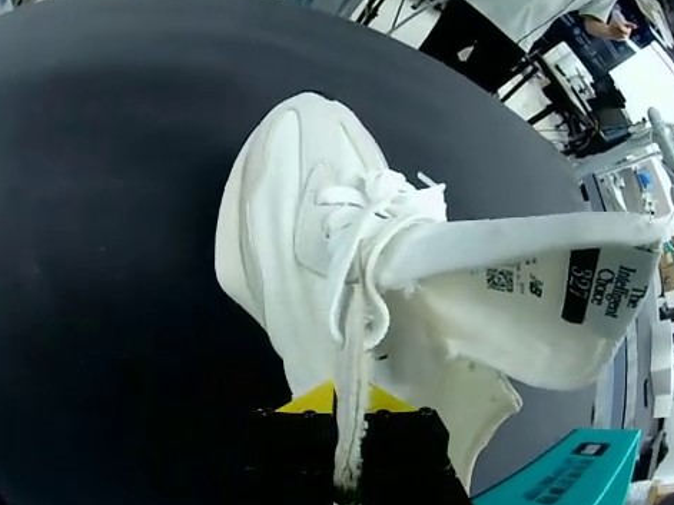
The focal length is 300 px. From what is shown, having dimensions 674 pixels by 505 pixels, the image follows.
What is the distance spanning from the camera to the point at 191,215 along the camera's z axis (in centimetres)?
20.8

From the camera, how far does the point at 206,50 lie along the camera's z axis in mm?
255

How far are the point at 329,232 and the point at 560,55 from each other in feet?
19.741

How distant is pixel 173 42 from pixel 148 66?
1.96 inches

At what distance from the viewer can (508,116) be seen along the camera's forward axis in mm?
510

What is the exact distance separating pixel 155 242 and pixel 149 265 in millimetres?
17

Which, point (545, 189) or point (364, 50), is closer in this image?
point (364, 50)

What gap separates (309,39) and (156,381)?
40.6 cm

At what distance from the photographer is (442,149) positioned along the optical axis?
358 millimetres

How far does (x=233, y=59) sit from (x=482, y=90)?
0.475 metres

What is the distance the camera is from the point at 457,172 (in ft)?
1.167

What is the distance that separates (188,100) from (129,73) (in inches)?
3.37

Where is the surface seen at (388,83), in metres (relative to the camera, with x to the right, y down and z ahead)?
(0.066, -0.227, 0.355)

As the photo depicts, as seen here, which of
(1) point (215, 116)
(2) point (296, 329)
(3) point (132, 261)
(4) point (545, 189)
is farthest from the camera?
(4) point (545, 189)

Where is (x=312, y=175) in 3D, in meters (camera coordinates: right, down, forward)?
(-0.010, -0.031, 0.119)

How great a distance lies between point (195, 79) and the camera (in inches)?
9.49

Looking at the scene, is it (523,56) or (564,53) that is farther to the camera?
(564,53)

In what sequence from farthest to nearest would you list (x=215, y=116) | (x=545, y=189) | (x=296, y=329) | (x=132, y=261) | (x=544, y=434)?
(x=545, y=189) > (x=544, y=434) > (x=215, y=116) > (x=132, y=261) > (x=296, y=329)

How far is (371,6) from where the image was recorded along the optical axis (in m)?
1.056

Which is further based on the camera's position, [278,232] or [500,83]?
[500,83]

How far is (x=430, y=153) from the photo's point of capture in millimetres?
342

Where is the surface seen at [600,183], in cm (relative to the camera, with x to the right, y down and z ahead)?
(99.6, -27.8, 80.3)

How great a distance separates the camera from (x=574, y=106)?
1150mm
